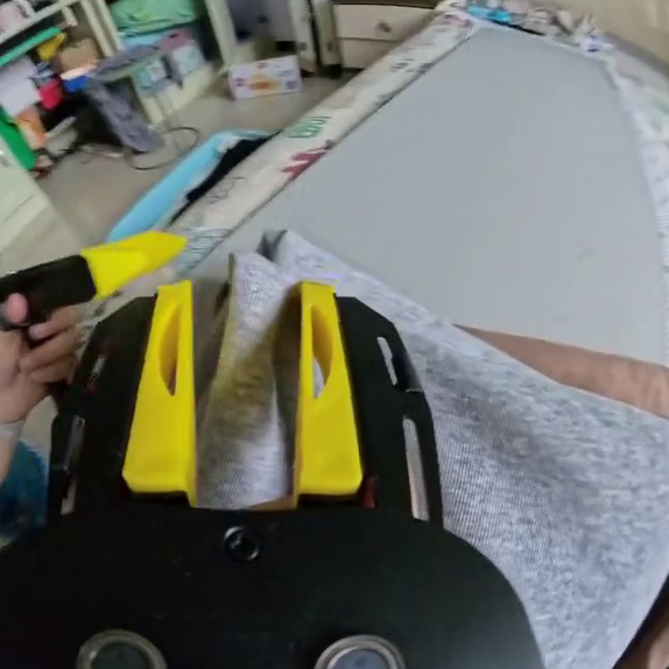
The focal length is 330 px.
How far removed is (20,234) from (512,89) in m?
2.222

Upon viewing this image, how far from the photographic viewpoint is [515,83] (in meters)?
0.562

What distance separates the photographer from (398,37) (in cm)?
124.2

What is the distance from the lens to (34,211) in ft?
4.029

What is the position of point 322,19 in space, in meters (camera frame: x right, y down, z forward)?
(0.055, -1.751, 1.338)

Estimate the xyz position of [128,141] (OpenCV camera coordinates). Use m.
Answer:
(-1.023, -0.995, 1.272)

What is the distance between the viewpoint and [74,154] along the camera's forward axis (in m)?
1.520

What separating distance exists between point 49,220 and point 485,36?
2160 mm

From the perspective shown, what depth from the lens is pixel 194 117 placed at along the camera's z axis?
5.110ft

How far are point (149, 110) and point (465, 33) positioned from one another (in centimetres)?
173.9

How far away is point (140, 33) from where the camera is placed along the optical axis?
117.7cm

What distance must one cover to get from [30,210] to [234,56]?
172.3 cm

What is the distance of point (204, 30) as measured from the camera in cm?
150.2

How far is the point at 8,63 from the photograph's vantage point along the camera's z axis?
0.750 meters

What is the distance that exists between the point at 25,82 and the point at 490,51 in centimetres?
225.6

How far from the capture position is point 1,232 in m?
1.098

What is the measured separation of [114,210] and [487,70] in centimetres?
155.2

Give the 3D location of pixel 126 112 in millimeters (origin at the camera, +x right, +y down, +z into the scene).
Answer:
(-1009, -1132, 1190)
